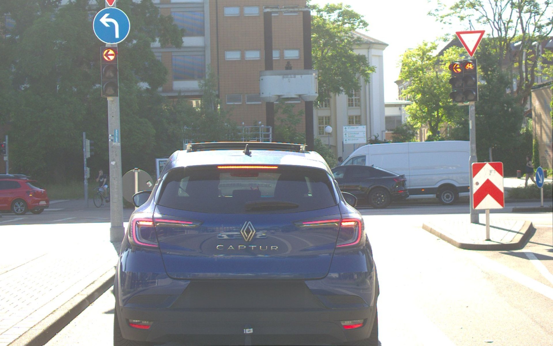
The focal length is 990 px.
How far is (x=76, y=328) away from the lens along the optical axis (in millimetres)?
8652

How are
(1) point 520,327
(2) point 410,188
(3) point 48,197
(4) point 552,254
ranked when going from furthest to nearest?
(3) point 48,197 → (2) point 410,188 → (4) point 552,254 → (1) point 520,327

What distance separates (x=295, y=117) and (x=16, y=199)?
1282 inches

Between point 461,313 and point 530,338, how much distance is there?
1275 mm

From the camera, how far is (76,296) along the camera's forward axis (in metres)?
9.79

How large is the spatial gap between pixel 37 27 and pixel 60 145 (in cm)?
674

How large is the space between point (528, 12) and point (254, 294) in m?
65.5

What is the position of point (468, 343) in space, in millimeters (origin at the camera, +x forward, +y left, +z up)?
(8087, -1589, -1414)

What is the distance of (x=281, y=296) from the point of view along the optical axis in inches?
246

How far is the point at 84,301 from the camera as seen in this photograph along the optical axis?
9551mm

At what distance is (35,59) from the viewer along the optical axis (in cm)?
5319

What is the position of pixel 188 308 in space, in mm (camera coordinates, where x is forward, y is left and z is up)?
(6106, 535, -853)

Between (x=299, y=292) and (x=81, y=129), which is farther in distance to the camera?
(x=81, y=129)

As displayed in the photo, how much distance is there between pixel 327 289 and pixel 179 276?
94 cm

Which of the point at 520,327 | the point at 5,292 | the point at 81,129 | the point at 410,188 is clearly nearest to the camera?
the point at 520,327

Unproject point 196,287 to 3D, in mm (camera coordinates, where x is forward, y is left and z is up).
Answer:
(6114, 484, -725)

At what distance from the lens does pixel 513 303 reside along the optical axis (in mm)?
10241

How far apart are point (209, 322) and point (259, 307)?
33 cm

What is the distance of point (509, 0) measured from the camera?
7389 cm

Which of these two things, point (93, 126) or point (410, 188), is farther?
point (93, 126)

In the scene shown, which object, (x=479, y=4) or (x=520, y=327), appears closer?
(x=520, y=327)

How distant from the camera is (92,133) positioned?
54937 millimetres

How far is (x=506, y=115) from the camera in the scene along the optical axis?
4084cm
